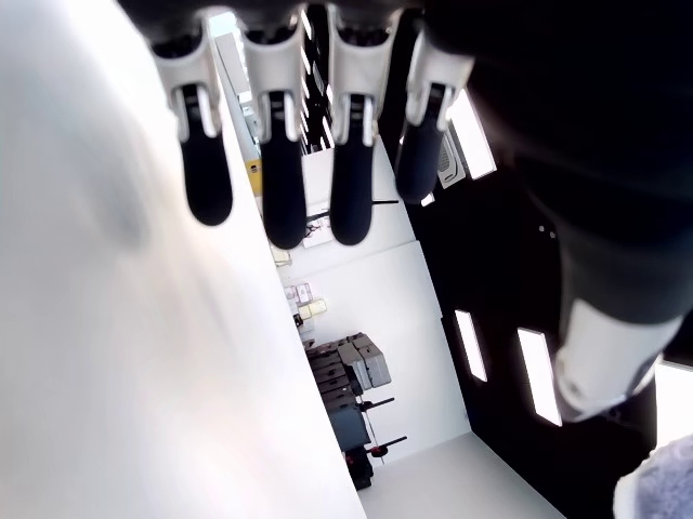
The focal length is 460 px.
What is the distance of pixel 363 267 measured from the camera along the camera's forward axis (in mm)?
4922

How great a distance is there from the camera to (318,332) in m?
4.912

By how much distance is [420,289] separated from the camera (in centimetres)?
496.3
